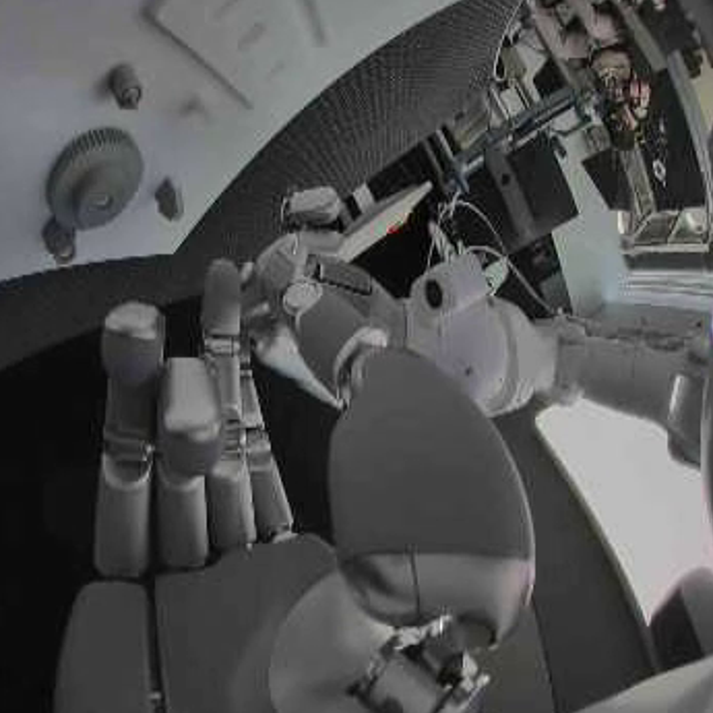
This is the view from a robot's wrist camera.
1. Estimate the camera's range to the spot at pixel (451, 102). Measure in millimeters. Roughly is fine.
approximately 423 millimeters
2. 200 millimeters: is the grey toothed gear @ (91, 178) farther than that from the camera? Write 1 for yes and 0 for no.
0
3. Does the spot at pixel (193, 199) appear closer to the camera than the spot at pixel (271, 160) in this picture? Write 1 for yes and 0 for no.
1
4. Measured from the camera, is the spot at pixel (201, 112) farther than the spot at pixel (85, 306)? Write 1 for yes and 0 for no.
0
